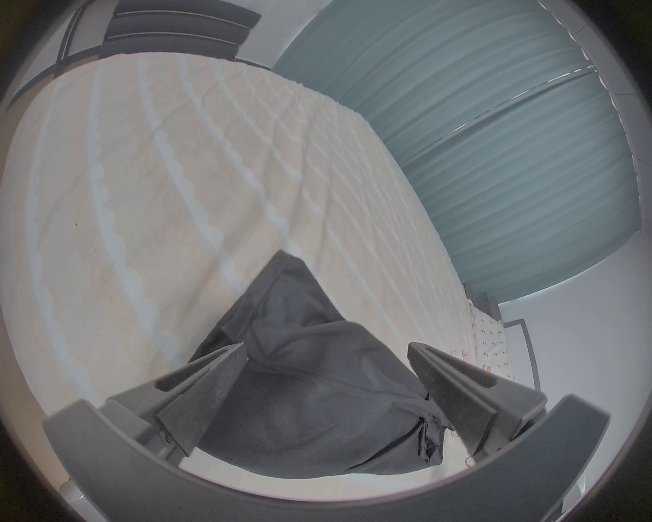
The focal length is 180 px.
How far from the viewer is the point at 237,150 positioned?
19.1 centimetres

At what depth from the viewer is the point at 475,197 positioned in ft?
3.525

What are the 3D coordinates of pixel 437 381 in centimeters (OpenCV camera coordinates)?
(4.8, 5.2, 5.9)

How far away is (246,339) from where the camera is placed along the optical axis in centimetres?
12.8

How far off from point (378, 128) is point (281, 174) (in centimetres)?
145.6

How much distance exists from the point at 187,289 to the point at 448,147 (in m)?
1.618

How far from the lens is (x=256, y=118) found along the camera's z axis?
243 millimetres

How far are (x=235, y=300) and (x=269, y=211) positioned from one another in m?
0.108

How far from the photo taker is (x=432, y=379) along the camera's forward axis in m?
0.063

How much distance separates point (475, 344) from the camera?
34.98 inches

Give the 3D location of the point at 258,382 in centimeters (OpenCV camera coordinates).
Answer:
(-5.3, 9.5, 11.6)

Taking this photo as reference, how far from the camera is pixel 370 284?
0.932 feet

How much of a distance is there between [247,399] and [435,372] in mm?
125

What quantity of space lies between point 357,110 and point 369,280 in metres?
1.599

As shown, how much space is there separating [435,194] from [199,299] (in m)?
1.601

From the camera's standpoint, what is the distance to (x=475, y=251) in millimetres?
1268

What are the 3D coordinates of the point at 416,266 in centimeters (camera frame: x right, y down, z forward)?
(26.7, 1.4, 48.1)

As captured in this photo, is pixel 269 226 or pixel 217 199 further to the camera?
pixel 269 226

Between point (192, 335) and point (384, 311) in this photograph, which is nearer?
point (192, 335)

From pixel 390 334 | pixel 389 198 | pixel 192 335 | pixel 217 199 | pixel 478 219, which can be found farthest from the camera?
pixel 478 219

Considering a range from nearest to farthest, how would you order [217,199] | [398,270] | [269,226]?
[217,199] → [269,226] → [398,270]

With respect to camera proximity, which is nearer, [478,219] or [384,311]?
[384,311]

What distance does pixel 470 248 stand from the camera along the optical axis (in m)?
1.283
